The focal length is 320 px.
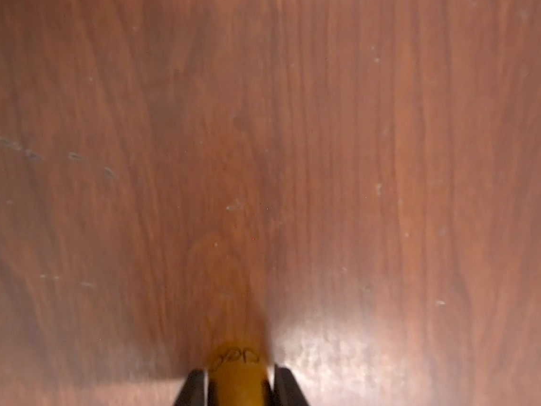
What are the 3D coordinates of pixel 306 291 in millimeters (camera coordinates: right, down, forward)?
(11, 27, 105)

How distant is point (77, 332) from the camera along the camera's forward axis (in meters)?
0.096

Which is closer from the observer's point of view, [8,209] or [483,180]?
[8,209]

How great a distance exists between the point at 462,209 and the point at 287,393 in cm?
7.7

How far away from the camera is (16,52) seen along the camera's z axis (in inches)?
3.25

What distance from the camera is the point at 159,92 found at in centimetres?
9.0

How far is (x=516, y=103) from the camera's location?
106mm

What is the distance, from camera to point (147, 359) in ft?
0.332

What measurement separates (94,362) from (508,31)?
0.526 ft

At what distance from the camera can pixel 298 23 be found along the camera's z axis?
0.093m

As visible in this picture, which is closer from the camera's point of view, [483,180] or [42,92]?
[42,92]

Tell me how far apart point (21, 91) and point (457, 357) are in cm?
16.1

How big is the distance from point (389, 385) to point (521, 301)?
53 mm

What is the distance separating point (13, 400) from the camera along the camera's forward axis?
3.81 inches

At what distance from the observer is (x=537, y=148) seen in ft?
0.360

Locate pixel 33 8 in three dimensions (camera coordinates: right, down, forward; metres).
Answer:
(-0.065, -0.050, 0.081)

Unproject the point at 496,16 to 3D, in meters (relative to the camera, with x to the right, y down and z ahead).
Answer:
(0.066, -0.052, 0.101)

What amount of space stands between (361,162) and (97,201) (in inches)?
3.19

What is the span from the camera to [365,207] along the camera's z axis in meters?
0.104
